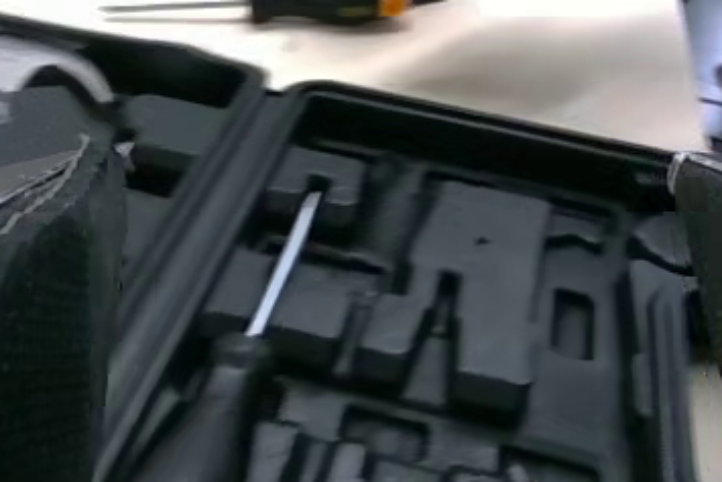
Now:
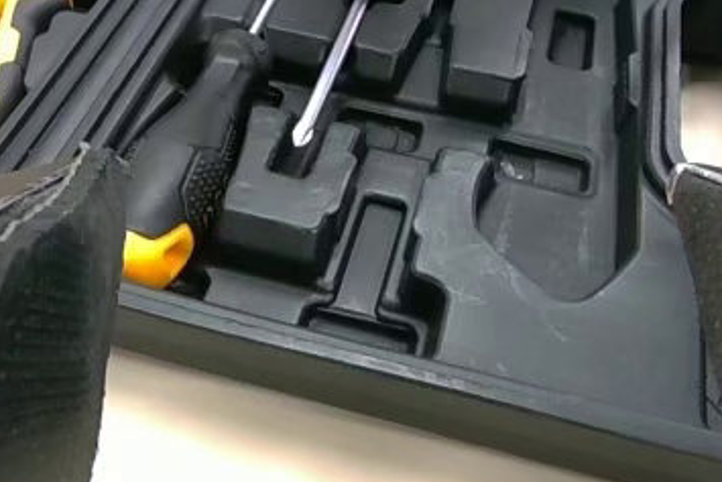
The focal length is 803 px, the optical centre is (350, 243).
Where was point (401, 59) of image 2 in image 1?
[406, 360]
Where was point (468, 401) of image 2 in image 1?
out of view
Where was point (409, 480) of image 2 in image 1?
out of view
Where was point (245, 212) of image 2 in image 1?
out of view
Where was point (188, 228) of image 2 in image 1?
out of view
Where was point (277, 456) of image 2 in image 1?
out of view
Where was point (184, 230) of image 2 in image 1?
out of view
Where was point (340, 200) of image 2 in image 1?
out of view
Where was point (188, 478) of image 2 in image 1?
out of view
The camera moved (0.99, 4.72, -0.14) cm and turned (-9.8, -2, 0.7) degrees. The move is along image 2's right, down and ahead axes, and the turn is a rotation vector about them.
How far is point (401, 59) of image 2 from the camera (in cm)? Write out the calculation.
In image 1: (406, 360)
Lens distortion: small
Corrected for the turn = (406, 360) rotated by (9.8, 2, -0.7) degrees = (434, 221)
Shift in y = 221 − 59 = 162 px
Pixels from centre = 221 − 243 = -22 px
Depth = (focal length × move down − pixels from centre × move ahead) / shift = (803 × 4.72 − (-22) × (-0.14)) / 162 = (3790.16 − 3.08) / 162 = 3787.08 / 162 = 23.4 cm
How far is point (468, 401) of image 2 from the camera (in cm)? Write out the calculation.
In image 1: out of view, so can't triangulate
Estimated depth ≈ 16.0 cm
